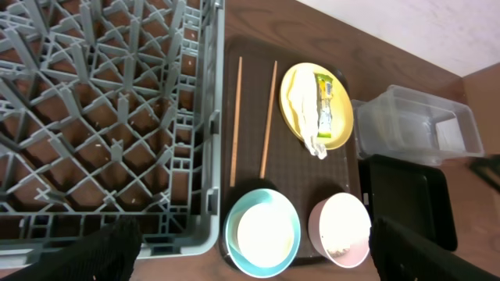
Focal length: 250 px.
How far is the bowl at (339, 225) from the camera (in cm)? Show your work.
True span ~ 11.9 cm
Edge pixels: (325, 200), (358, 264)
Span in pixels = sqrt((358 - 325)**2 + (264 - 200)**2) = 72 px
Depth = focal length * true span / span in pixels = 250 * 11.9 / 72 = 41.3 cm
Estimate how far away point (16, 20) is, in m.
0.315
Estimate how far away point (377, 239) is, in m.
0.089
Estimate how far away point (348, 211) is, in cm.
45.8
